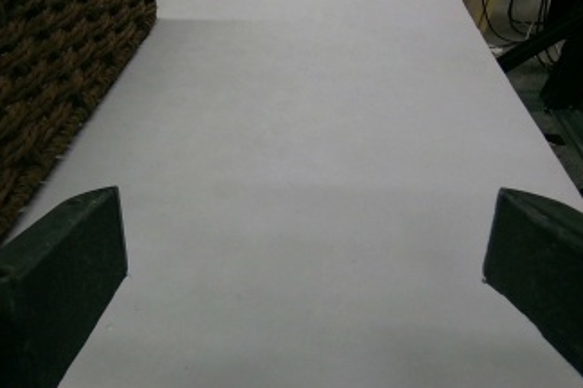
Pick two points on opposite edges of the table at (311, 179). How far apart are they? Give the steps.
Actual size ≈ 26.3 cm
Opposite edges: (49, 179), (571, 179)
Size in pixels = 571 − 49 = 522 px
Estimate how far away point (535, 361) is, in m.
0.130
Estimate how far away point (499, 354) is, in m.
0.132
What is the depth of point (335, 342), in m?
0.138
